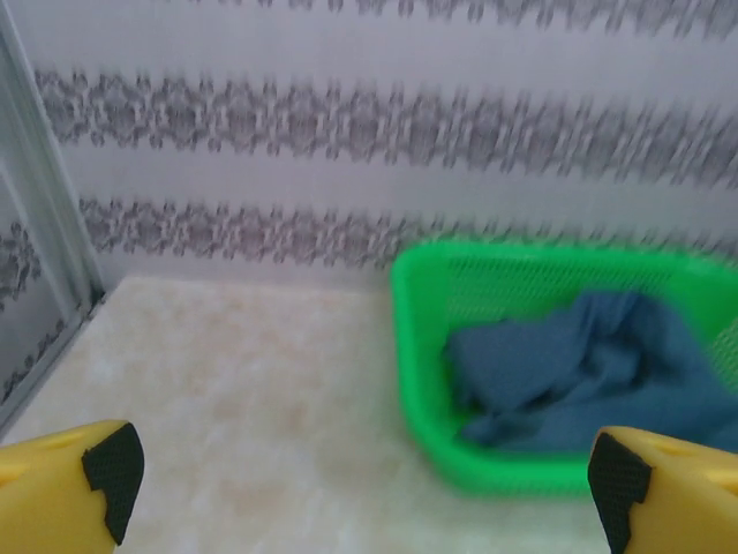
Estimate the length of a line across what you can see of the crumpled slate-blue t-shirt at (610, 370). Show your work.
Actual size ≈ 23.5 cm
Edges: (451, 372), (717, 370)
Size in pixels = √((717 - 451)² + (372 - 370)²) = 266 px
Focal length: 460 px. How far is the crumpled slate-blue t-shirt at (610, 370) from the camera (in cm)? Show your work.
Distance from the camera = focal length × actual size / size in pixels = 460 × 23.5 / 266 = 40.6 cm
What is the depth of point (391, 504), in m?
0.353
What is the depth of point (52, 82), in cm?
42.5
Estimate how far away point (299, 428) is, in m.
0.404
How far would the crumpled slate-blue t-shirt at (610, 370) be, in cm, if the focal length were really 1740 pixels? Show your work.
Distance from the camera = focal length × actual size / size in pixels = 1740 × 23.5 / 266 = 153.7 cm
